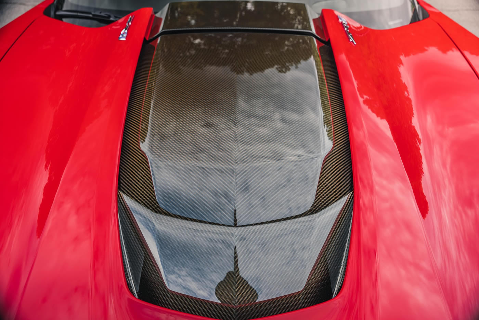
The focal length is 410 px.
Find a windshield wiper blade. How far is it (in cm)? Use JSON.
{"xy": [87, 15], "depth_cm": 149.9}
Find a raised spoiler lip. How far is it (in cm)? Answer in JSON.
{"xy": [238, 31], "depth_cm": 139.5}
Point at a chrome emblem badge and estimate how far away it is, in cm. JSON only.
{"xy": [347, 29], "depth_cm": 146.7}
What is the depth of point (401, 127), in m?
1.196
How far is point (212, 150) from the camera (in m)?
1.118
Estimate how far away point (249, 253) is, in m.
0.993
